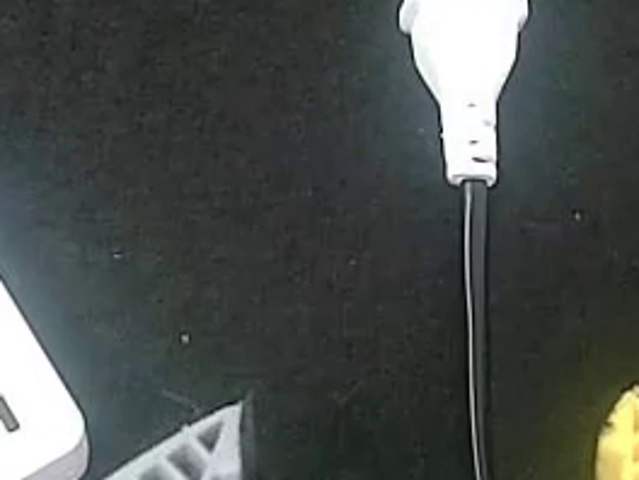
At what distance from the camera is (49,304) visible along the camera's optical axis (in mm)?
187

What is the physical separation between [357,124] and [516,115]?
0.03 meters

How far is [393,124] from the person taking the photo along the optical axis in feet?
0.70

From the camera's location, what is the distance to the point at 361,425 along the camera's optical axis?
0.19 metres

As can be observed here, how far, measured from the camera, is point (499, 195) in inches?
8.36

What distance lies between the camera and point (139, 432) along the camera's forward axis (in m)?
0.18

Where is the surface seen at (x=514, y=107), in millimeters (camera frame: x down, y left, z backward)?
(-27, -39, -221)

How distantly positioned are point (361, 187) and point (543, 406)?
0.05 m

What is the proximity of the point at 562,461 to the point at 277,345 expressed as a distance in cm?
5.4

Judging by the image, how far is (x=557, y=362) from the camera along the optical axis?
0.656 feet

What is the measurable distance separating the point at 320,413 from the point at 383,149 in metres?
0.05

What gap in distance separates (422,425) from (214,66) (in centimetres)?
7.9

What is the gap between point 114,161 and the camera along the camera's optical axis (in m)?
0.20

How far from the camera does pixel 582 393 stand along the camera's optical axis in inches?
7.80

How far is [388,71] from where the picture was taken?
0.719 ft

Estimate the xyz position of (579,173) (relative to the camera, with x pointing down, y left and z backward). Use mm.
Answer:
(-13, -52, -218)

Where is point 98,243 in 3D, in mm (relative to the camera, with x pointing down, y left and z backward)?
(1, 38, -193)

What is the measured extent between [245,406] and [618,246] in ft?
0.26
